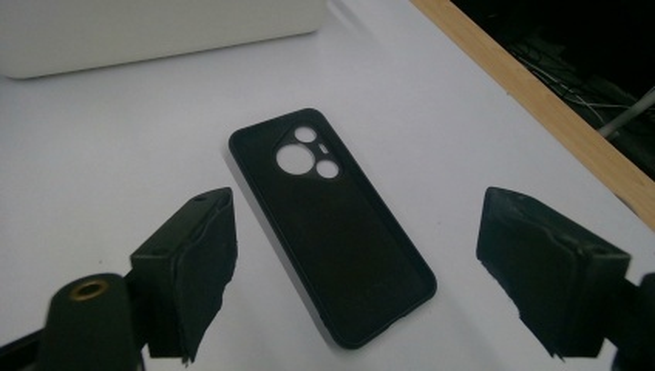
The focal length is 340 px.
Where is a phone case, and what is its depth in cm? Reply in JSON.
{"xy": [328, 224], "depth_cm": 22.9}
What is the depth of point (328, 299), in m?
0.202
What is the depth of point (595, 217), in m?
0.286
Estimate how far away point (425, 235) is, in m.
0.243
